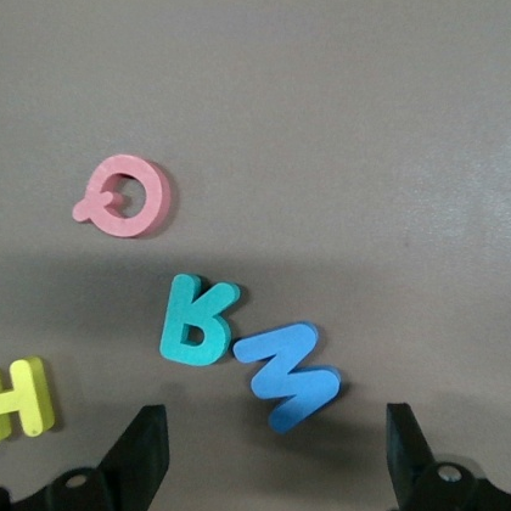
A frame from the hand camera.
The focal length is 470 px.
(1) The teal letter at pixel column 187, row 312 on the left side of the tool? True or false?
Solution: True.
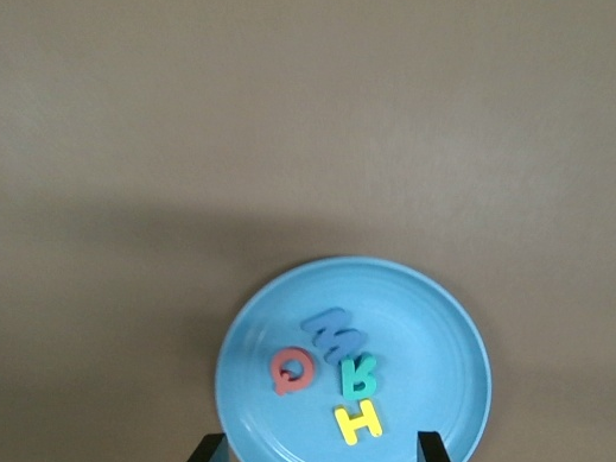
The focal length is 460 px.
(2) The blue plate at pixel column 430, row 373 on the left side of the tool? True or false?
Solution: False.
